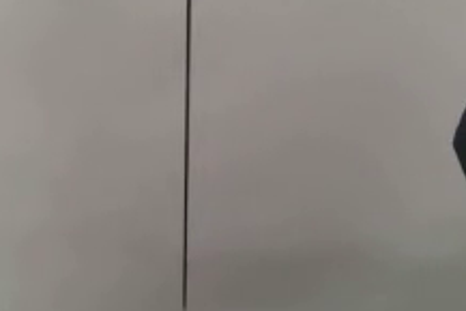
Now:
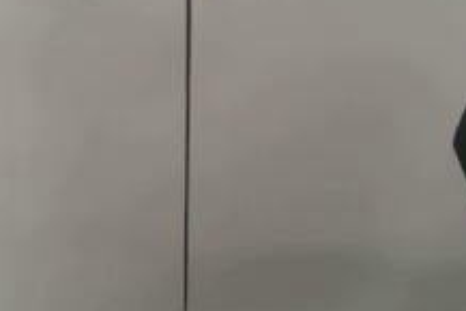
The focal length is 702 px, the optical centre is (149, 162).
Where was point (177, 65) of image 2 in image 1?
[176, 58]
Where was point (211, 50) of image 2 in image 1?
[211, 43]
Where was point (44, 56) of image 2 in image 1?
[41, 49]
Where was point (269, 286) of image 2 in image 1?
[268, 280]
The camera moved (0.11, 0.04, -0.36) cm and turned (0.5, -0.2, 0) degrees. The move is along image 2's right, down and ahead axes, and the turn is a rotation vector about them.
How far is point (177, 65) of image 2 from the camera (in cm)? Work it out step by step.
Same point in image 1: (176, 58)
Lens distortion: small
Corrected for the turn = (176, 58) rotated by (-0.5, 0.2, 0) degrees = (178, 64)
Disparity in x = 178 - 177 = 1 px, too small to triangulate
Depth by eye ≈ 46.6 cm
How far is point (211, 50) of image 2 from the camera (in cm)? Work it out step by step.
Same point in image 1: (211, 43)
Lens distortion: small
Corrected for the turn = (211, 43) rotated by (-0.5, 0.2, 0) degrees = (213, 49)
Disparity in x = 213 - 211 = 2 px, too small to triangulate
Depth by eye ≈ 45.7 cm
